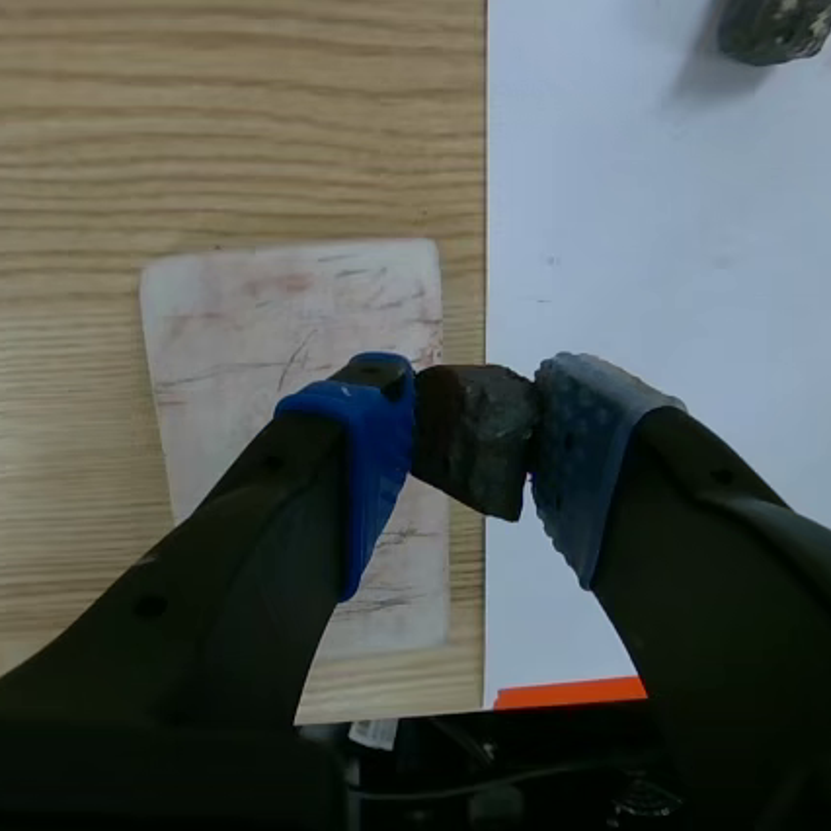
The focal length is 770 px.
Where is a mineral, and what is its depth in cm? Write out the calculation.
Location: (467, 434)
Endpoints: (471, 508), (478, 366)
Span in the image = sqrt((478 - 471)^2 + (508 - 366)^2) = 142 px
Physical span: about 2.7 cm
Depth = focal length * physical span / span in the image = 770 * 2.7 / 142 = 14.6 cm
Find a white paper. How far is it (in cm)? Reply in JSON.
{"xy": [734, 246], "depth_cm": 17.3}
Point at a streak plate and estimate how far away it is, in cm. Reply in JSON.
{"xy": [283, 352], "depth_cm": 16.2}
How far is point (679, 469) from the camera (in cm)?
10.6
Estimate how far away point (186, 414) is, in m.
0.17
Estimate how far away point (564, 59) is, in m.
0.16
